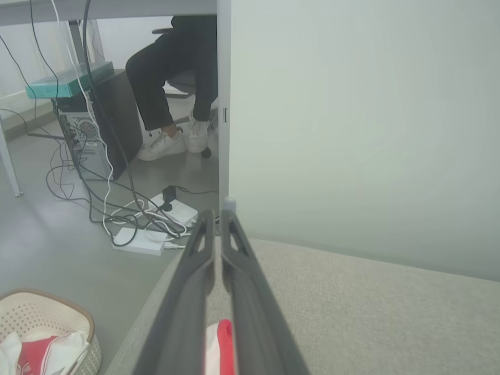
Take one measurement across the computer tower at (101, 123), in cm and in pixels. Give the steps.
Actual size ≈ 43.6 cm
Edge pixels: (89, 89), (120, 175)
Apparent size = √((120 − 89)² + (175 − 89)²) = 91 px
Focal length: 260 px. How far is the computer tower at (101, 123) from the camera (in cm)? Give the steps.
Depth = focal length × actual size / apparent size = 260 × 43.6 / 91 = 124.6 cm
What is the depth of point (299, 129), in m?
0.597
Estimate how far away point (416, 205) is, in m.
0.606
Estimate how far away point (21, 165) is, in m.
1.512
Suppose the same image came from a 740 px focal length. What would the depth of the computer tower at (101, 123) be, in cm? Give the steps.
Depth = focal length × actual size / apparent size = 740 × 43.6 / 91 = 354.5 cm
